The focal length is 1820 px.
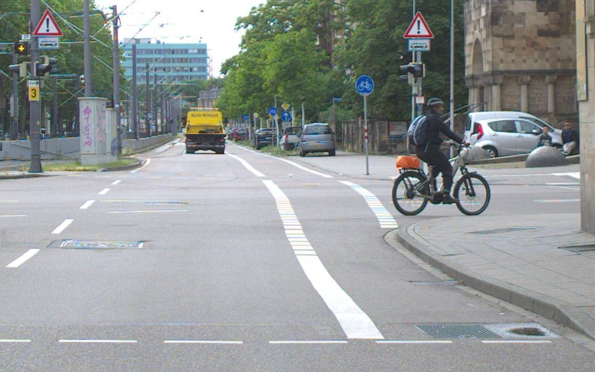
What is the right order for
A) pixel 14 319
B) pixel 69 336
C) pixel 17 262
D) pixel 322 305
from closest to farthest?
pixel 69 336 < pixel 14 319 < pixel 322 305 < pixel 17 262

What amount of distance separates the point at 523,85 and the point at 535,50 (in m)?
1.49

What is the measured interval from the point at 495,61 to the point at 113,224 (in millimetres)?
52432

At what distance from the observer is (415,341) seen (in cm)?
1252

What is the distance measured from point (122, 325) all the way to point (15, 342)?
1.35 metres

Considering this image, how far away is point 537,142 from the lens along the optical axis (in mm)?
64344

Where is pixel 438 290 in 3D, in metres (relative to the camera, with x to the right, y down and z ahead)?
(1.31, 0.96, 17.01)

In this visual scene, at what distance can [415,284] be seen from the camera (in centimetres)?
1807

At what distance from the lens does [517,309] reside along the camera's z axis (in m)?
15.2

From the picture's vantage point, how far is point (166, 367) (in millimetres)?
11077

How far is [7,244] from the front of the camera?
22.0 metres

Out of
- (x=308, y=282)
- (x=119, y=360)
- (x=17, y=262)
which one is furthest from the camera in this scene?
(x=17, y=262)

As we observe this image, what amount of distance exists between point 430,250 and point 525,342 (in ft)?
31.6

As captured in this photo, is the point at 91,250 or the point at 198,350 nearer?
the point at 198,350

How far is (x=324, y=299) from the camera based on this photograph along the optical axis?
15.9 meters

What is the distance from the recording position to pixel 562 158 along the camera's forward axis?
5533cm

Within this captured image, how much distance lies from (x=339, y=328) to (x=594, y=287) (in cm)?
348

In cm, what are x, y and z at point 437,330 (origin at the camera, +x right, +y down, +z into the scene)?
(102, 104, 1332)

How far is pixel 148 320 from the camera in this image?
1373cm

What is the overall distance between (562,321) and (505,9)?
194 feet

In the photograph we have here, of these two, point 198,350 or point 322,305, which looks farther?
point 322,305

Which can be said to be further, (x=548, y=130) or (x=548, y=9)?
(x=548, y=9)

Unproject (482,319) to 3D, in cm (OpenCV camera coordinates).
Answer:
(143, 102, 1410)
